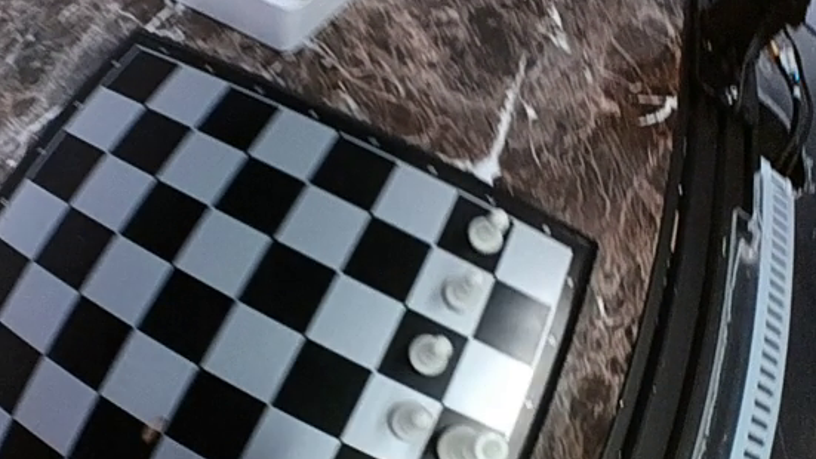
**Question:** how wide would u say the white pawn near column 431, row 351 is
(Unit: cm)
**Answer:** 1.8 cm

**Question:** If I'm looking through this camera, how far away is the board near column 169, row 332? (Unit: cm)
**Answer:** 19.5 cm

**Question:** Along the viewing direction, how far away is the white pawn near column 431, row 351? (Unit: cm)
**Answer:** 20.7 cm

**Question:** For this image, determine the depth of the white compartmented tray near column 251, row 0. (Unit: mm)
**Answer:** 245 mm

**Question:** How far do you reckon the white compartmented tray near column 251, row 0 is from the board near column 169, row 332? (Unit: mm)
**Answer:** 180 mm

